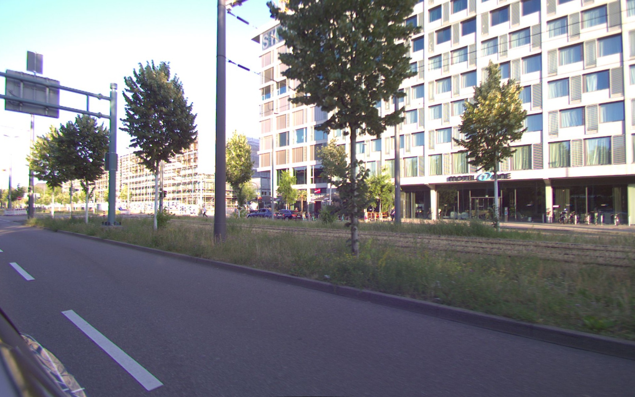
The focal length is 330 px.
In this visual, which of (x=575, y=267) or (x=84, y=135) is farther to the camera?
(x=84, y=135)

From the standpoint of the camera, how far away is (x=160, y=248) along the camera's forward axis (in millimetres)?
10179

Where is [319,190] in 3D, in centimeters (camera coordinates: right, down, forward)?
(116, -114, 5229)

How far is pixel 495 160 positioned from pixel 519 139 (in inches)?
49.7

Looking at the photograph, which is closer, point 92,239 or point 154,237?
point 154,237

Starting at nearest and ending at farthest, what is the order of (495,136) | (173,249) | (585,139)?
1. (173,249)
2. (495,136)
3. (585,139)

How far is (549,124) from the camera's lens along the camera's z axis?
101 ft

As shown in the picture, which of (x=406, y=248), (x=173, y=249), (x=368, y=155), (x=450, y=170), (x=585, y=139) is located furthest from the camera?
(x=368, y=155)

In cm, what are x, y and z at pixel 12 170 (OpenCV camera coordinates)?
(-4762, -415, 5233)

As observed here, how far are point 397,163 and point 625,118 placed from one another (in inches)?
819

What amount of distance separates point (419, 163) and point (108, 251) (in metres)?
35.0

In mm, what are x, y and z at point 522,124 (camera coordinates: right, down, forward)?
(9216, -3124, 14489)

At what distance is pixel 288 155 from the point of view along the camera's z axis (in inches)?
2260

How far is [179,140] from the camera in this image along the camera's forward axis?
14.0 metres

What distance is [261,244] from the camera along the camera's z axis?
31.6ft

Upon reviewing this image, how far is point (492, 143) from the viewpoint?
1625 centimetres

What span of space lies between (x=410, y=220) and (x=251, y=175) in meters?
15.8

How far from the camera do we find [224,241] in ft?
31.2

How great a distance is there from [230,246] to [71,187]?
3276 centimetres

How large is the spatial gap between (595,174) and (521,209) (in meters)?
53.8

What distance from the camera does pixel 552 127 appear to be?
30576mm

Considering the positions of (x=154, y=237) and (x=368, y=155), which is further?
(x=368, y=155)

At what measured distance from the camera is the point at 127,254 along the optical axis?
995cm
